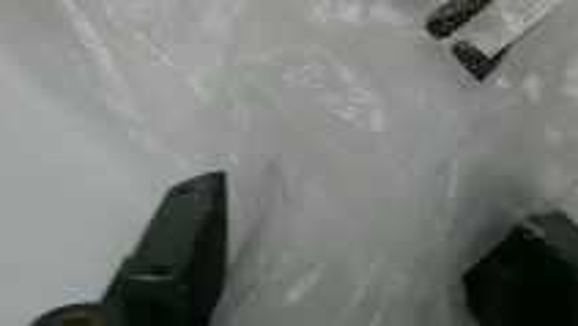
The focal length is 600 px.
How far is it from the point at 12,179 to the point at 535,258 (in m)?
0.094

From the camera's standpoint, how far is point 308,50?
0.404 feet

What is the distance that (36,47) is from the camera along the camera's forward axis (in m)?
0.114

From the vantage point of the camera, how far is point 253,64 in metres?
0.119

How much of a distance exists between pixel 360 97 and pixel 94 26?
55mm

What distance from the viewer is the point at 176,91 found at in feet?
0.368

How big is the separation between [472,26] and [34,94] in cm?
9.2

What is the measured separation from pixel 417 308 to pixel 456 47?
62mm

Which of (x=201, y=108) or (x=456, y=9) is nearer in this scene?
(x=201, y=108)

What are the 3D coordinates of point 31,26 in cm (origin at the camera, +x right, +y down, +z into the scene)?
(-5.1, -2.7, 11.8)

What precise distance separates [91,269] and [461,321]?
6.4 cm

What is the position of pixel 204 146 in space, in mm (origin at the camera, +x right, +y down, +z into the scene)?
(-15, -3, 106)

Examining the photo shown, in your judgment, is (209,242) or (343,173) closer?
(209,242)

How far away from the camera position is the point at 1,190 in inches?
4.47

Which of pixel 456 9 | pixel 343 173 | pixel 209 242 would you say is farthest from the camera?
pixel 456 9

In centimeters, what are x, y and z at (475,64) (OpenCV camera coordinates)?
(4.0, -2.1, 12.9)

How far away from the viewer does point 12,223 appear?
111 millimetres

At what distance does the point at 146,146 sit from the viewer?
103mm

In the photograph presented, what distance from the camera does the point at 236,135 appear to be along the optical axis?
0.354 feet

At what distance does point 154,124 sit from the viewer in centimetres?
10.7

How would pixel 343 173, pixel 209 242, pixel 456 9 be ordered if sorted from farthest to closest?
pixel 456 9, pixel 343 173, pixel 209 242

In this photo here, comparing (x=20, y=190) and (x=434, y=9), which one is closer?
(x=20, y=190)

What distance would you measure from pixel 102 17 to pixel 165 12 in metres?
0.013
